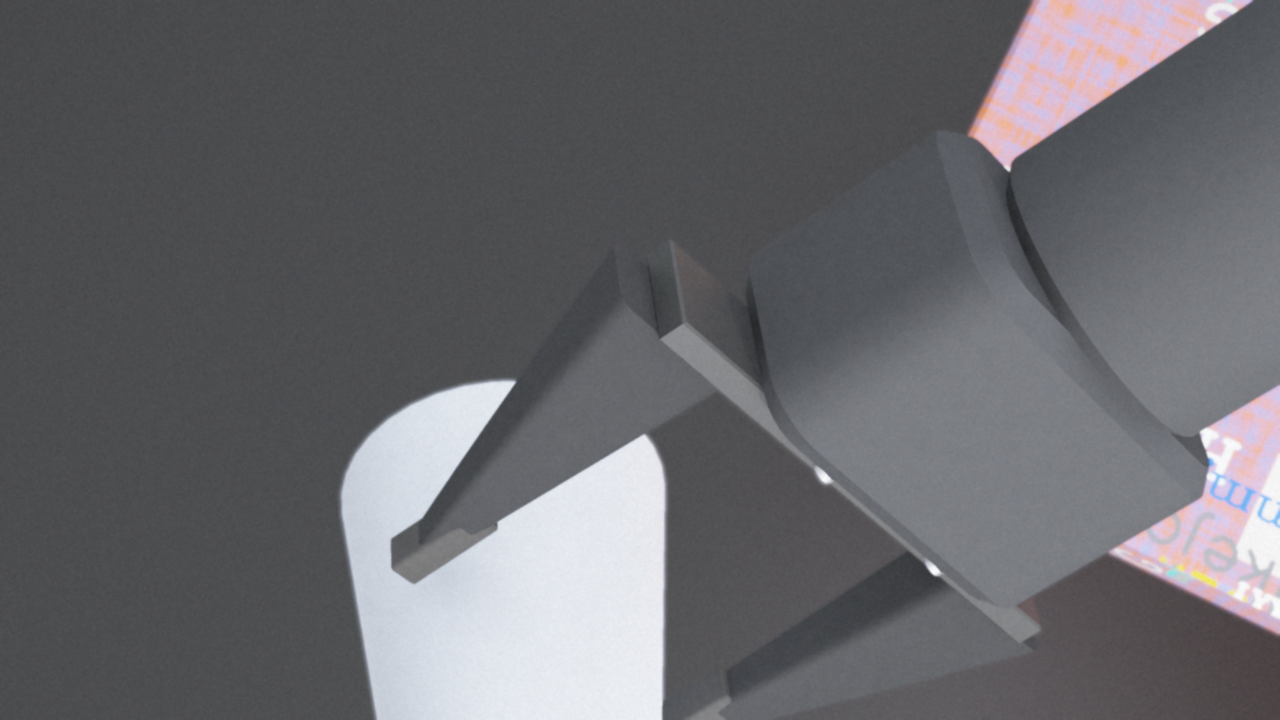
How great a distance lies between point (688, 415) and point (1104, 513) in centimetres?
131.5

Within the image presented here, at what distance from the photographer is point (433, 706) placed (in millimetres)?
450

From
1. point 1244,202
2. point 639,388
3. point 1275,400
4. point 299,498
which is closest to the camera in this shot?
point 1244,202

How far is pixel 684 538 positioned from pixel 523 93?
34.9 centimetres

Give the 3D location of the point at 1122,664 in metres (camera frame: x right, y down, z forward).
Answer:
(0.337, 0.213, 1.708)

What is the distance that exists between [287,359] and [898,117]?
0.478m

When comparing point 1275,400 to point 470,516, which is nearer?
point 470,516

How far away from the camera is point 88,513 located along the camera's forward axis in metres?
1.742

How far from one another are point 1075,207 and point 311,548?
1372 millimetres

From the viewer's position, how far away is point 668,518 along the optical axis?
173.4 cm

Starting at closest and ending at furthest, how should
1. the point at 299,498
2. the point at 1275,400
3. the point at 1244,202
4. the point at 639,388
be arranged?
the point at 1244,202, the point at 639,388, the point at 1275,400, the point at 299,498

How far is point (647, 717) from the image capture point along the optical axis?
45.9 cm

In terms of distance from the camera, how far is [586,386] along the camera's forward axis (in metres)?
0.424

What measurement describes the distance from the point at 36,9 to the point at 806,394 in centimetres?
150.6

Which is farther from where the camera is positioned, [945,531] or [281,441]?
[281,441]

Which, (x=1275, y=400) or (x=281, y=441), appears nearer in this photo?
(x=1275, y=400)

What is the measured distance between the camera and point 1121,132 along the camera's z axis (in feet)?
1.336

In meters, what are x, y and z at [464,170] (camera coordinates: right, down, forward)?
(-0.128, -0.138, 1.787)

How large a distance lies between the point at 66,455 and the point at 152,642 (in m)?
0.149

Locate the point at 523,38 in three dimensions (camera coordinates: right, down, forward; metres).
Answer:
(-0.086, -0.237, 1.806)

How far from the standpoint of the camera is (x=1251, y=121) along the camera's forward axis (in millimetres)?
392

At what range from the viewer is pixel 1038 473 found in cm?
42.5

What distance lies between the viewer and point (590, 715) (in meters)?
0.446
